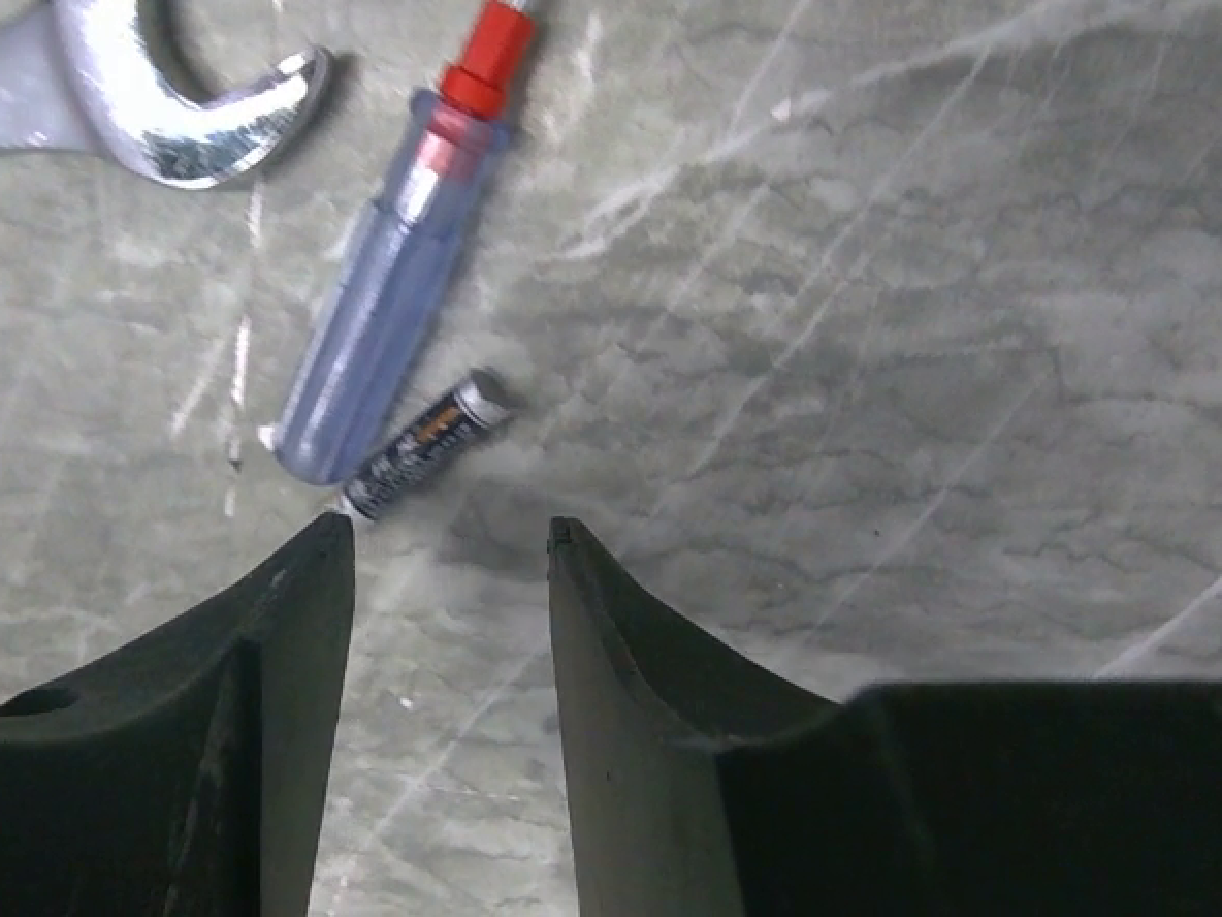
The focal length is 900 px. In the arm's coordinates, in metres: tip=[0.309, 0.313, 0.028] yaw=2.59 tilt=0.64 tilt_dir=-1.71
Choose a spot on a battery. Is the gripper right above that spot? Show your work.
Battery: pixel (473, 409)
Going straight down, the gripper lands at: (476, 492)
Offset right in the picture ~ 0.001 m
Offset up in the picture ~ 0.017 m
Picture right, in the arm's axes = (cos(yaw), sin(yaw)) = (cos(2.59), sin(2.59)) = (-0.852, 0.524)
Picture up, in the arm's axes = (-sin(yaw), cos(yaw)) = (-0.524, -0.852)
Move = offset right * picture right + offset up * picture up = 0.001 * (-0.852, 0.524) + 0.017 * (-0.524, -0.852) = (-0.010, -0.014) m
New position = tip + move = (0.309, 0.313) + (-0.010, -0.014) = (0.299, 0.299) m
Length of the move = sqrt((-0.010)**2 + (-0.014)**2) = 0.017 m
Lined up (within 0.02 m)? 0.017 < 0.02, so yes
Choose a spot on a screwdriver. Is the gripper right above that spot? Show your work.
Screwdriver: pixel (411, 224)
Going straight down, the gripper lands at: (476, 492)
Offset right in the picture ~ -0.007 m
Offset up in the picture ~ 0.050 m
Picture right, in the arm's axes = (cos(yaw), sin(yaw)) = (cos(2.59), sin(2.59)) = (-0.852, 0.524)
Picture up, in the arm's axes = (-sin(yaw), cos(yaw)) = (-0.524, -0.852)
Move = offset right * picture right + offset up * picture up = -0.007 * (-0.852, 0.524) + 0.050 * (-0.524, -0.852) = (-0.020, -0.046) m
New position = tip + move = (0.309, 0.313) + (-0.020, -0.046) = (0.289, 0.267) m
Length of the move = sqrt((-0.020)**2 + (-0.046)**2) = 0.050 m
Lined up (within 0.02 m)? 0.050 >= 0.02, so no
